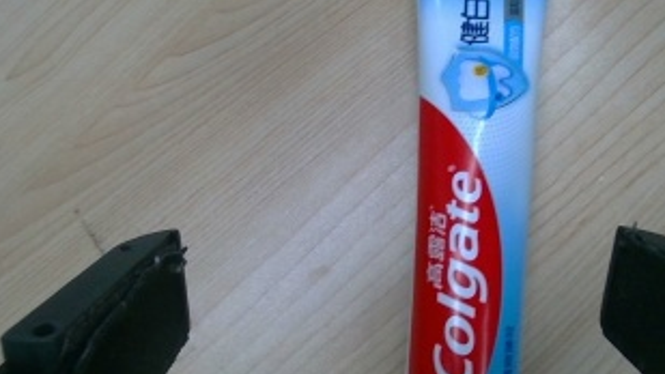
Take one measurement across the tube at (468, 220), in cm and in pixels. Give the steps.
True size ≈ 3.7 cm
Edges: (419, 219), (527, 222)
Size in pixels = √((527 - 419)² + (222 - 219)²) = 108 px
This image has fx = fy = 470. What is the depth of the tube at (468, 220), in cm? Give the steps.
Depth = focal length × true size / size in pixels = 470 × 3.7 / 108 = 16.1 cm
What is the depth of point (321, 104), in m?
0.201
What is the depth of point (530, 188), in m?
0.167
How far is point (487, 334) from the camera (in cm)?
14.7
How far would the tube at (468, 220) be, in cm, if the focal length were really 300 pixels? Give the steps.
Depth = focal length × true size / size in pixels = 300 × 3.7 / 108 = 10.3 cm
